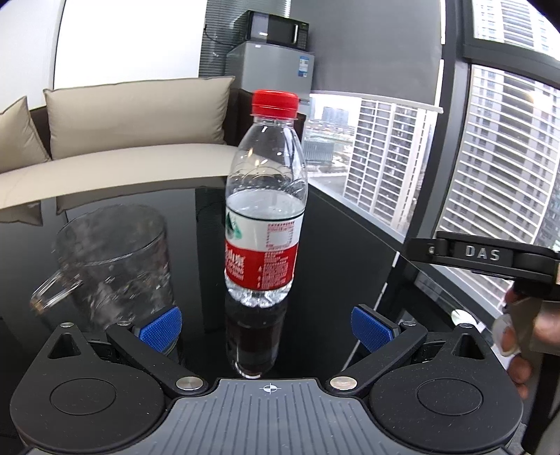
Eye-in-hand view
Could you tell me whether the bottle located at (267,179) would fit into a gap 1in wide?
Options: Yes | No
No
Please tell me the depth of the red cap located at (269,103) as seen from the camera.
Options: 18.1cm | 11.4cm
18.1cm
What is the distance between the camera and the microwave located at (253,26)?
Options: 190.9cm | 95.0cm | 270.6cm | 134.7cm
134.7cm
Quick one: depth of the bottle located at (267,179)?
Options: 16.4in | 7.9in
7.9in
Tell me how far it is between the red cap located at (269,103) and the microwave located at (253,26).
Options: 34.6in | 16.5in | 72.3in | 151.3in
72.3in
